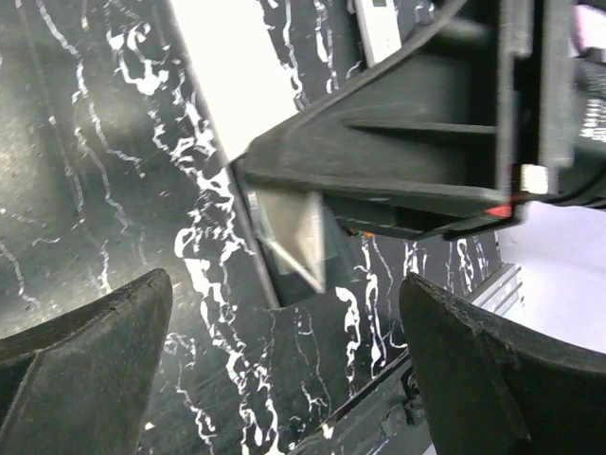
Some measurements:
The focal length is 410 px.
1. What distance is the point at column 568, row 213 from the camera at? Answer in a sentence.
The camera sees the point at column 568, row 213 at a depth of 65.3 centimeters.
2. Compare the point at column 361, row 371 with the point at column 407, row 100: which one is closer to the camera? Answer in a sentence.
When the point at column 361, row 371 and the point at column 407, row 100 are compared by distance to the camera, the closer is the point at column 407, row 100.
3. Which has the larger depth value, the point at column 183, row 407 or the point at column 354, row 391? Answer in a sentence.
In this photo, of the point at column 183, row 407 and the point at column 354, row 391, the more distant one is the point at column 354, row 391.
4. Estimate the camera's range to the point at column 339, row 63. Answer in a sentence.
The point at column 339, row 63 has a depth from the camera of 40.2 centimeters.
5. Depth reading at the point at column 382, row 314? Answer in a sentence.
The camera sees the point at column 382, row 314 at a depth of 45.1 centimeters.
